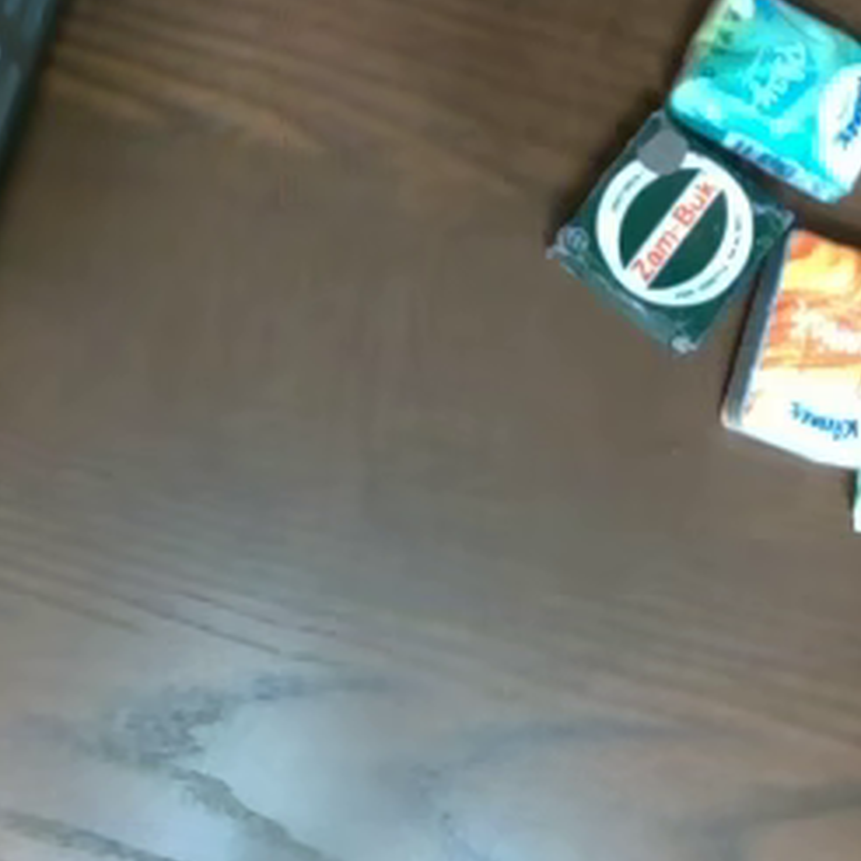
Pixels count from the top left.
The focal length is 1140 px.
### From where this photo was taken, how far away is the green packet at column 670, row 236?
402 millimetres

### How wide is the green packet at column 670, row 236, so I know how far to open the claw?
65 millimetres

